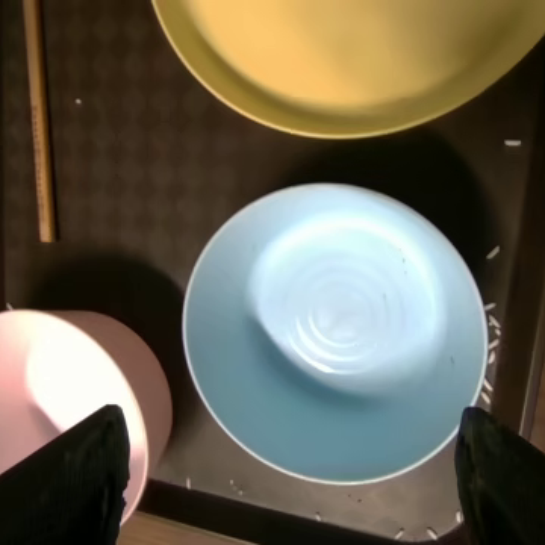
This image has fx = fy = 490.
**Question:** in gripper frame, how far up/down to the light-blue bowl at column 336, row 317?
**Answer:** Down 47mm

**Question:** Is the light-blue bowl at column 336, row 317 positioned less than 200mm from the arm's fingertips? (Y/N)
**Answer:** Y

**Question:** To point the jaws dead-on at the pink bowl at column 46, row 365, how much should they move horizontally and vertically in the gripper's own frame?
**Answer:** Left 142mm, down 99mm

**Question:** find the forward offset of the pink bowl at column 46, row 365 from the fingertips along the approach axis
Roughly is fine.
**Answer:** ~165mm

